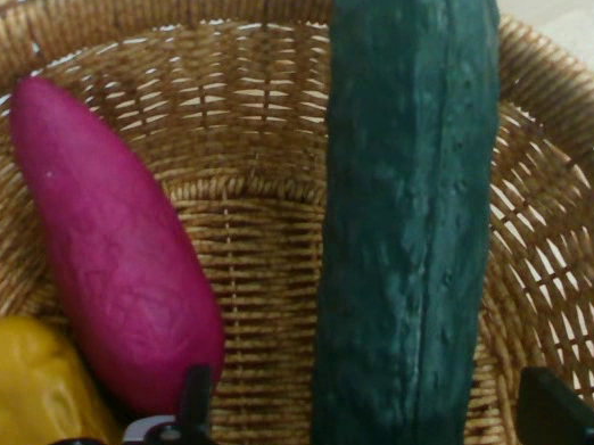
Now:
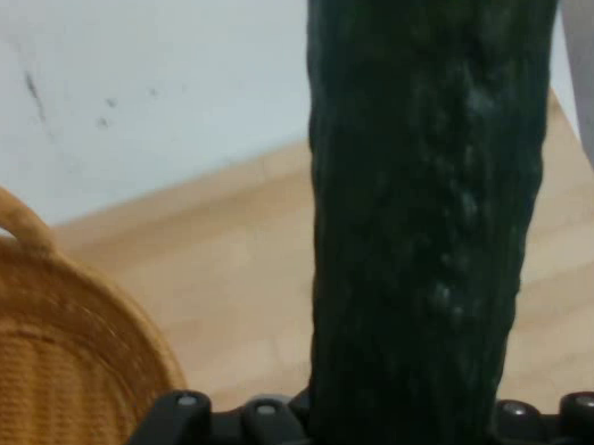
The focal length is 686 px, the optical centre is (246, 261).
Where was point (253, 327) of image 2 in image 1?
out of view
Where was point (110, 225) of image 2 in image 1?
hidden
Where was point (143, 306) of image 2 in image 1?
hidden
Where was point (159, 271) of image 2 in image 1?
hidden
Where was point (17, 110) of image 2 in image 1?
out of view
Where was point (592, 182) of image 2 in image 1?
out of view
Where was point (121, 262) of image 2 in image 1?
hidden
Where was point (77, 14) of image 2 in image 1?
out of view
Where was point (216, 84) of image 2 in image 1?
out of view
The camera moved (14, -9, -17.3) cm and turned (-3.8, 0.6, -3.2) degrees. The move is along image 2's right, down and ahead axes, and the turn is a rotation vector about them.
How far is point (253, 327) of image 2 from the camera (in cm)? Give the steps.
In image 1: out of view, so can't triangulate
Estimated depth ≈ 43.0 cm
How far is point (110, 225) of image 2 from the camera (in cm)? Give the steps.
In image 1: hidden, so can't triangulate
Estimated depth ≈ 45.1 cm
